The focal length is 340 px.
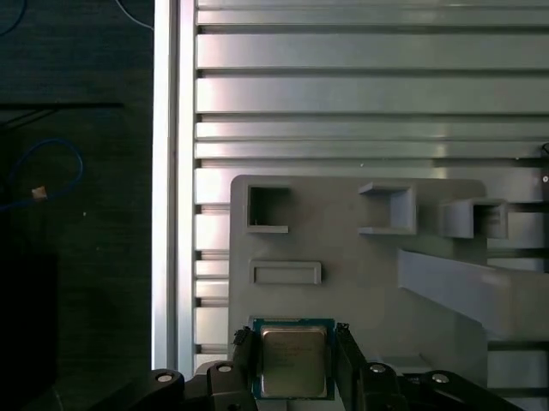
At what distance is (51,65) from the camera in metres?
1.16

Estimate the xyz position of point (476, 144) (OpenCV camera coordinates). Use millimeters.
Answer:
(177, -57, 294)

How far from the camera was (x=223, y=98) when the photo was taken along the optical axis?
0.29 meters

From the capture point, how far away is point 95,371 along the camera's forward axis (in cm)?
110.4

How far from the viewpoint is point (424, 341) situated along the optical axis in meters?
0.28

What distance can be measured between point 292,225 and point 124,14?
123.8 cm

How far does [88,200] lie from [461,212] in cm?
116.6

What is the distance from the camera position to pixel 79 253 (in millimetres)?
1122

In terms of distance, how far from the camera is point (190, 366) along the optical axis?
28.6 cm

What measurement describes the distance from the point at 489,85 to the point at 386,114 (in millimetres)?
96

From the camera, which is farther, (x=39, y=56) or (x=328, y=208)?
(x=39, y=56)

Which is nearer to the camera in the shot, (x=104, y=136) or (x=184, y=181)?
(x=184, y=181)

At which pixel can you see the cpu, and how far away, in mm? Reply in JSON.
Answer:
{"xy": [293, 368], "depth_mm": 146}

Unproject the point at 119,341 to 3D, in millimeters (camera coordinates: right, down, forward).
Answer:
(-511, 434, 1108)

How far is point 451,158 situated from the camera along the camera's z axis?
29.4 centimetres

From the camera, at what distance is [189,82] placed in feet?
0.96

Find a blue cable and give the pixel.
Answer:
(81, 163)

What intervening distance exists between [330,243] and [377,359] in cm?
10.3
